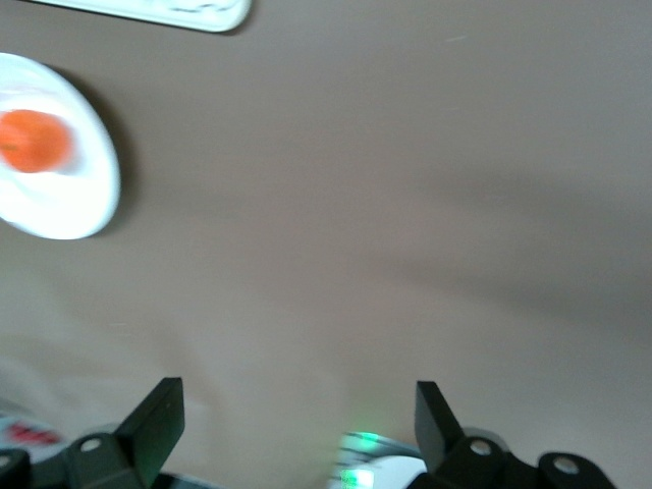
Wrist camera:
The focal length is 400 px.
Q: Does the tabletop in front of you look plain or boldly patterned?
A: The tabletop looks plain, with only soft shadows and reflections on it.
Q: Give me the range from the camera to the plate at x=87, y=195.
A: approx. 0.513 meters
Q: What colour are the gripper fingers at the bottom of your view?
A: The gripper fingers are black.
Q: What's the distance to the point at x=451, y=217 from the camera position?
A: approx. 0.443 meters
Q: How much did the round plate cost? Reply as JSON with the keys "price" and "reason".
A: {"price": null, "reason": "The photo doesn't show what the plate cost, so I can't tell."}
Q: I'd like to know the distance between the plate at x=87, y=195 and the point at x=300, y=447.
A: approx. 0.512 meters
